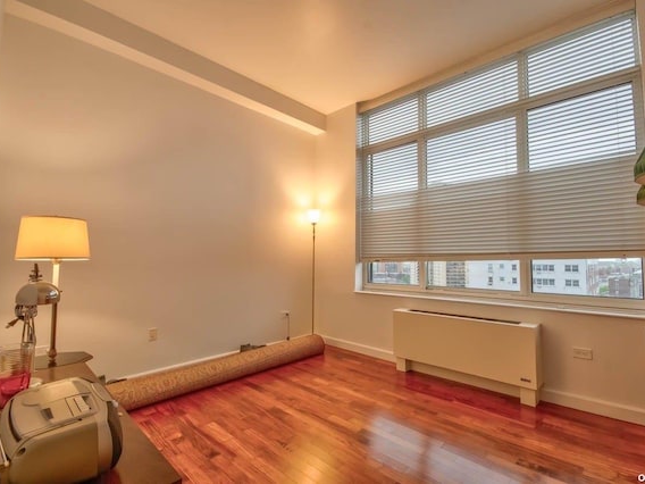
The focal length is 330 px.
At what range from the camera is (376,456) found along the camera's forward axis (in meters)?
2.00

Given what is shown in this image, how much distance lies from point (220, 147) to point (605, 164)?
361 cm

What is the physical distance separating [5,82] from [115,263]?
4.97ft

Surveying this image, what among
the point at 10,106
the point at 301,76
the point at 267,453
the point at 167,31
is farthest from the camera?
the point at 301,76

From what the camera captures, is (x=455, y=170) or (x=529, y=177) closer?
(x=529, y=177)

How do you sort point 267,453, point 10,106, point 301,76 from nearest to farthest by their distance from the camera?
point 267,453, point 10,106, point 301,76

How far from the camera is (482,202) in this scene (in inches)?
125

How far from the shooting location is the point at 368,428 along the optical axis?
2.31 m

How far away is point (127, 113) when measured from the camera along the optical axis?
10.0ft

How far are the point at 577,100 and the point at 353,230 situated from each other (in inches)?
100

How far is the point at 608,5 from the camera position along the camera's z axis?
2480 millimetres

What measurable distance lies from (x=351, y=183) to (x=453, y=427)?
2.93 metres

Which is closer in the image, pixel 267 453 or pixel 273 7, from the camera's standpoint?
pixel 267 453

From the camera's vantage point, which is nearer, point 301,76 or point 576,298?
point 576,298

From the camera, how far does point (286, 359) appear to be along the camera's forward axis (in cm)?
363

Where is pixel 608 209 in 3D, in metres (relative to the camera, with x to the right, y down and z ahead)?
(2.25, -0.25, 2.47)

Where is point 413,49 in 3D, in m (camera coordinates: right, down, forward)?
(0.89, -1.87, 3.14)

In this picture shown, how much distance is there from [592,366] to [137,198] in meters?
4.10

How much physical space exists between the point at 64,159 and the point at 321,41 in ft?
7.97

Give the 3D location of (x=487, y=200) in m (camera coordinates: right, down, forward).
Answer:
(1.63, -0.41, 3.14)

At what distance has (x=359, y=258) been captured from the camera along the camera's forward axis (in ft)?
13.9

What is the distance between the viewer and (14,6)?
247 centimetres

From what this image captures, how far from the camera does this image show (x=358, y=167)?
427 cm
